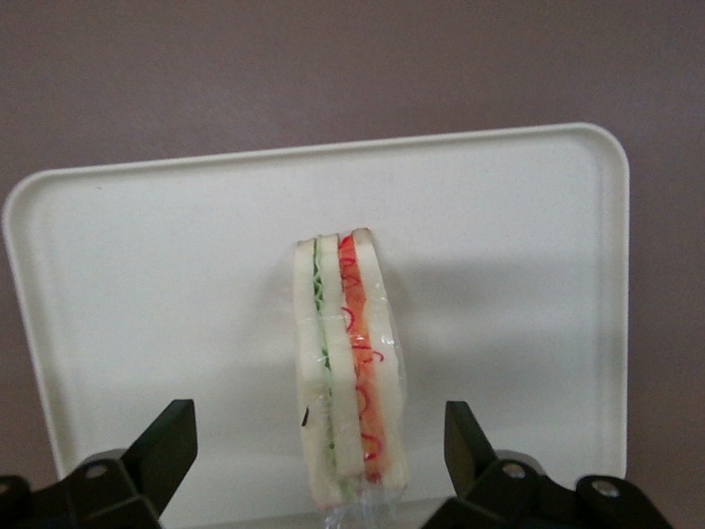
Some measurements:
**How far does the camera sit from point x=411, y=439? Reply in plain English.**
Maybe 29.1 cm.

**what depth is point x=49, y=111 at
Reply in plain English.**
Depth: 25.2 cm.

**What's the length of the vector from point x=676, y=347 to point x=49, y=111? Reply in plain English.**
roughly 42.9 cm

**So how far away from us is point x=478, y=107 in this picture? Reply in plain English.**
Maybe 26.1 cm.

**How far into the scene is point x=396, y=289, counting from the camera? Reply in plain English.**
27.4 cm from the camera.

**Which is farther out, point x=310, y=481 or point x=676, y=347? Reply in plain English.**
Point x=676, y=347.

